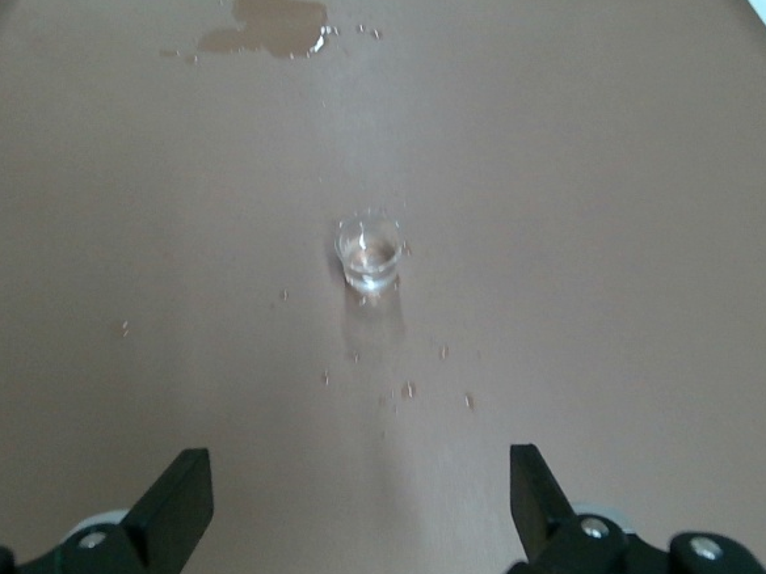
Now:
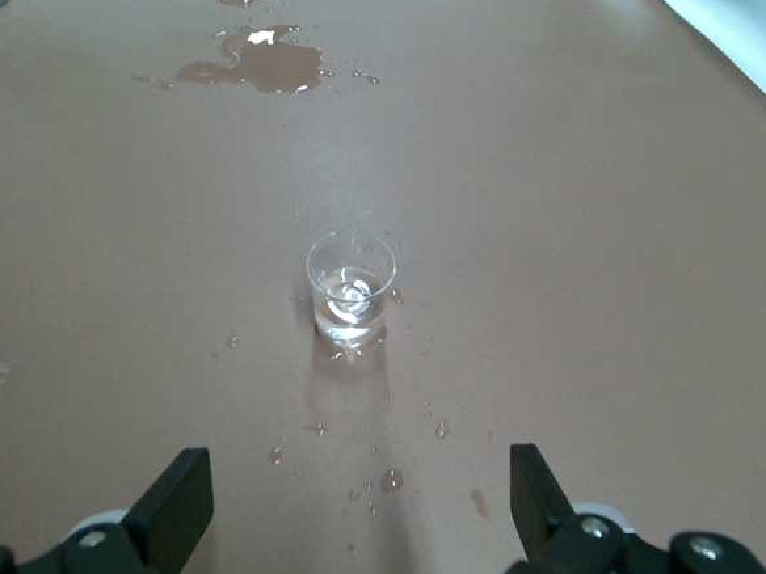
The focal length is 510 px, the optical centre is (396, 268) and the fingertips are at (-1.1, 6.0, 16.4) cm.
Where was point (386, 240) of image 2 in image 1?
[396, 201]
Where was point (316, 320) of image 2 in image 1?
[345, 276]
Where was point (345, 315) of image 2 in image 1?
[367, 272]
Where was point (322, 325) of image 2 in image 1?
[349, 280]
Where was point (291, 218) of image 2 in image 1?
[317, 184]
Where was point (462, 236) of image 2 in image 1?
[460, 192]
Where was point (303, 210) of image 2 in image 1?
[326, 176]
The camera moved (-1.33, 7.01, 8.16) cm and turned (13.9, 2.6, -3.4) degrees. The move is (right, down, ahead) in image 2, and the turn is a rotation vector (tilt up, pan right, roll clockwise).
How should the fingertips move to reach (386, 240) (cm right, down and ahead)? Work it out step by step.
Same point in image 1: (396, 201)
Lens distortion: small
With the camera's turn undone = (396, 201) rotated by (-13.9, -2.6, 3.4) degrees = (373, 325)
Disparity in y = 325 - 240 = 85 px
Pixels from centre = 325 - 268 = 57 px
Depth = (focal length * move down - pixels from centre * move ahead) / disparity = (510 * 7.01 - 57 * 8.16) / 85 = (3575.1 - 465.12) / 85 = 3109.98 / 85 = 36.6 cm
Right of the camera = (x - centre x) * depth / focal length = (386 - 396) * 36.6 / 510 = -0.7 cm
Down from the camera = (y - centre y) * depth / focal length = (240 - 268) * 36.6 / 510 = -2.0 cm
From the fingertips = (right, down, depth) - fingertips = (-0.7, -2.0, 36.6) - (-1.1, 6.0, 16.4) = (0.4, -8.0, 20.2) cm
Between the fingers? no
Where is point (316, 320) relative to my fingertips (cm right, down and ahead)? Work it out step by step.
Same point in image 1: (345, 276)
Lens distortion: small
With the camera's turn undone = (345, 276) rotated by (-13.9, -2.6, 3.4) degrees = (315, 399)
Disparity in y = 399 - 320 = 79 px
Pixels from centre = 399 - 268 = 131 px
Depth = (focal length * move down - pixels from centre * move ahead) / disparity = (510 * 7.01 - 131 * 8.16) / 79 = (3575.1 - 1068.96) / 79 = 2506.14 / 79 = 31.7 cm
Right of the camera = (x - centre x) * depth / focal length = (316 - 396) * 31.7 / 510 = -5.0 cm
Down from the camera = (y - centre y) * depth / focal length = (320 - 268) * 31.7 / 510 = 3.2 cm
From the fingertips = (right, down, depth) - fingertips = (-5.0, 3.2, 31.7) - (-1.1, 6.0, 16.4) = (-3.9, -2.8, 15.3) cm
Between the fingers? no
